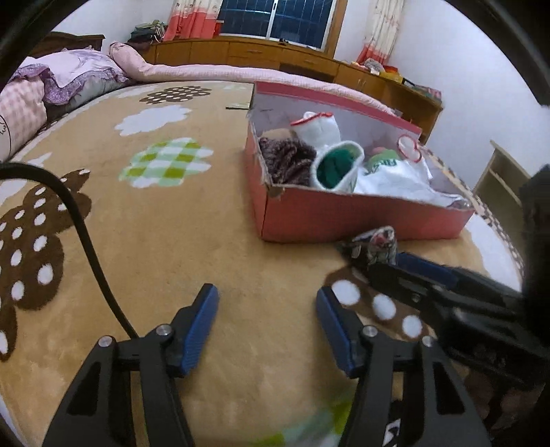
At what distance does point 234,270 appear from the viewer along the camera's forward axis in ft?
0.423

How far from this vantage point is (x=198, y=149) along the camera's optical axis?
0.763ft

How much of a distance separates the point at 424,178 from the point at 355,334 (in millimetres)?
283

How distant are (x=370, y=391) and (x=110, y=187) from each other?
246 millimetres

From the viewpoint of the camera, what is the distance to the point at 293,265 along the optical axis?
13.8 centimetres

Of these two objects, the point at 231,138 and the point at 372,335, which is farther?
the point at 231,138

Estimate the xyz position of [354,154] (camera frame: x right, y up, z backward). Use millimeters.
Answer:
(71, 65, -149)

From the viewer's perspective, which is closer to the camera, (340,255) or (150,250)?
(150,250)

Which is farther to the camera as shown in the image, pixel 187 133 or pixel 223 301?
pixel 187 133

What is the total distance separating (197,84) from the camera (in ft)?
2.017

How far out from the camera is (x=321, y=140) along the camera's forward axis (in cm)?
20.1

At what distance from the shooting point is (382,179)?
0.201 metres

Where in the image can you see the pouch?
[376,242]

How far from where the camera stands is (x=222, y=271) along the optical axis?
0.127 meters

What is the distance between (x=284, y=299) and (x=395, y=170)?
0.197 m

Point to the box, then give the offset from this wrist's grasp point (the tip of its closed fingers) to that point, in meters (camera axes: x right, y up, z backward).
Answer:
[344, 220], offset (0.055, 0.045, -0.009)

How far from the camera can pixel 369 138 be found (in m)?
0.258

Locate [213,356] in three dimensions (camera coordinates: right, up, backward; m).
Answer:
(-0.026, -0.061, -0.092)

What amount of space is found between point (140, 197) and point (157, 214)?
32 mm

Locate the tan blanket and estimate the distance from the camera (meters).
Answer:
(172, 240), 0.136 meters

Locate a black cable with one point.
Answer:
(86, 240)
